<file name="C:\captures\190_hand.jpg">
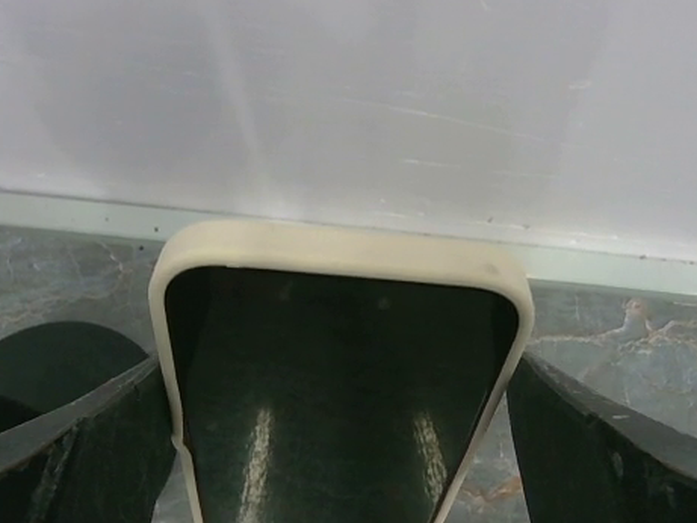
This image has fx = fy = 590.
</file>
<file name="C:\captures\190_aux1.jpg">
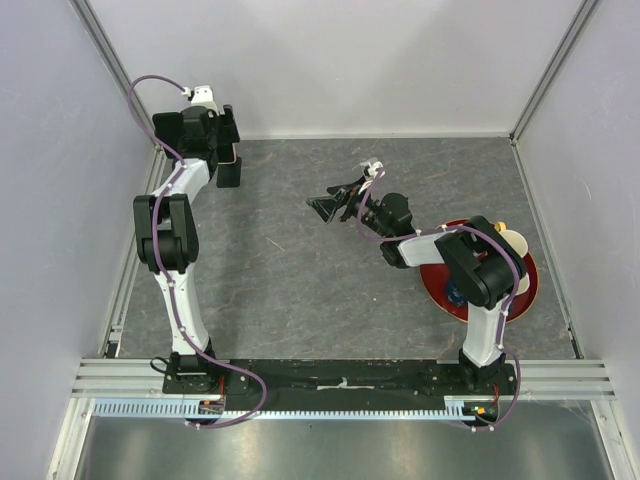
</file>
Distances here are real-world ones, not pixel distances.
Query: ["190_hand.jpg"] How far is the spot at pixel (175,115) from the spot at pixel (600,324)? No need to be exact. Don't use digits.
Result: Ten inches
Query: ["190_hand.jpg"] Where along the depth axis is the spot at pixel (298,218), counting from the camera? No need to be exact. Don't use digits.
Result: Fourteen inches
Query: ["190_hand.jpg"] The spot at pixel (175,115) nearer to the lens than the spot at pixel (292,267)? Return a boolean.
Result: False
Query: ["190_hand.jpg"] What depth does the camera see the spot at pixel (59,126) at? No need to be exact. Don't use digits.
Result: Twelve inches
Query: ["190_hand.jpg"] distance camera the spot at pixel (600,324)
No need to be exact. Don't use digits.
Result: Thirteen inches
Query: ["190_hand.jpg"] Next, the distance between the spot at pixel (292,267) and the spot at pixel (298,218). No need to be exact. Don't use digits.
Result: Ten inches
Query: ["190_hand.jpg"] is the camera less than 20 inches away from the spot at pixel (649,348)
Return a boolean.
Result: True
